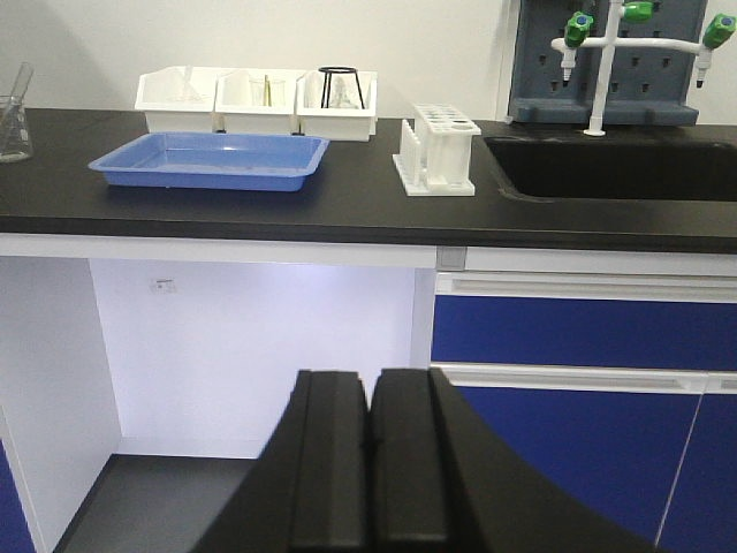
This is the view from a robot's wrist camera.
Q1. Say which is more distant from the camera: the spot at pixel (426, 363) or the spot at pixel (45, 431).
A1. spot at pixel (45, 431)

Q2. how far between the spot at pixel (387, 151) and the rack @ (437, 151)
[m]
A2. 0.244

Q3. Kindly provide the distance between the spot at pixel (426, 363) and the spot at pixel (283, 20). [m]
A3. 0.897

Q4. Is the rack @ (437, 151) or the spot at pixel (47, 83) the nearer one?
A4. rack @ (437, 151)

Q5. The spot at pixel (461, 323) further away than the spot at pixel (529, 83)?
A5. No.

